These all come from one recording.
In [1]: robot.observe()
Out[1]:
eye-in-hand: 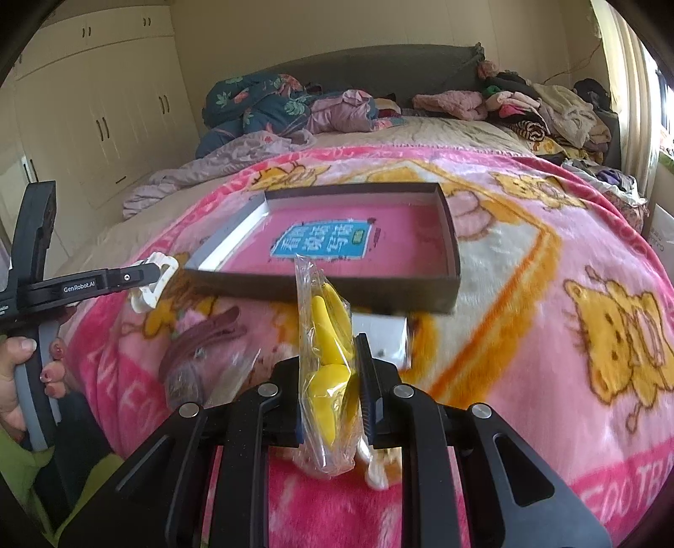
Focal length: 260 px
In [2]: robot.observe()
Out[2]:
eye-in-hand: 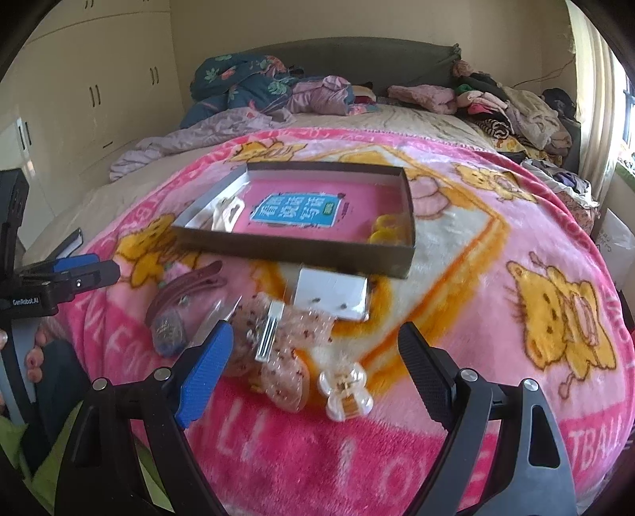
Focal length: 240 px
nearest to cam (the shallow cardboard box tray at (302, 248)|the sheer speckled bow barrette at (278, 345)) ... The sheer speckled bow barrette
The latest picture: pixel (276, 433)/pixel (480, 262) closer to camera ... Pixel (276, 433)
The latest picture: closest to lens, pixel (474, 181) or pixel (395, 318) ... Pixel (395, 318)
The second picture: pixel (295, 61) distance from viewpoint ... 157.2 cm
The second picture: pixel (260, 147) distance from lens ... 64.3 cm
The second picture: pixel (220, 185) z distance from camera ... 38.3 cm
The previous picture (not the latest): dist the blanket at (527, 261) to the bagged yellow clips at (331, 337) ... 26.3 cm
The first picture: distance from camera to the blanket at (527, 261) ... 23.7 cm
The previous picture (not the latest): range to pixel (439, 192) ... 34.2 cm
